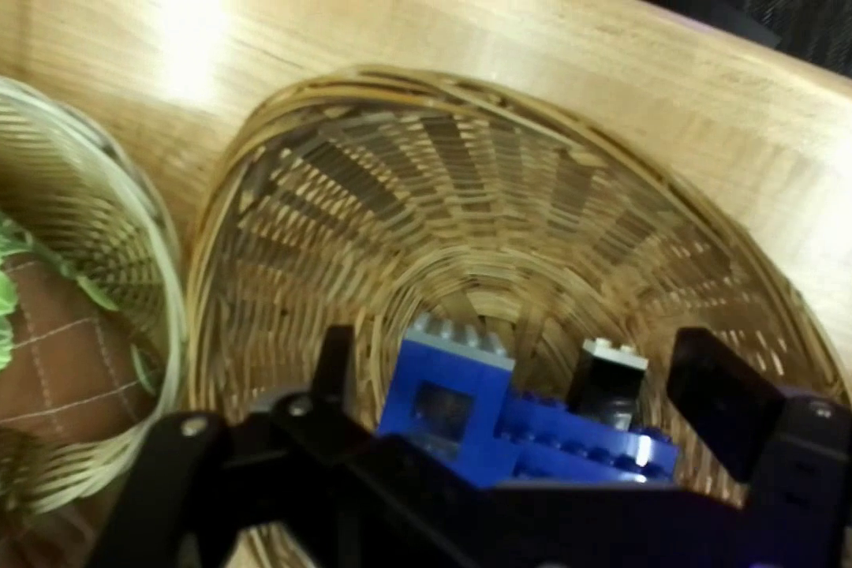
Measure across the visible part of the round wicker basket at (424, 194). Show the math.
Actual size ≈ 16.2 cm
Edge pixels: (200, 223), (817, 325)
Size in pixels = √((817 - 200)² + (325 - 223)²) = 625 px
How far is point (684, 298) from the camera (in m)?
0.180
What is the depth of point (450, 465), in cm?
17.0
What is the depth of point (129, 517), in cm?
8.4
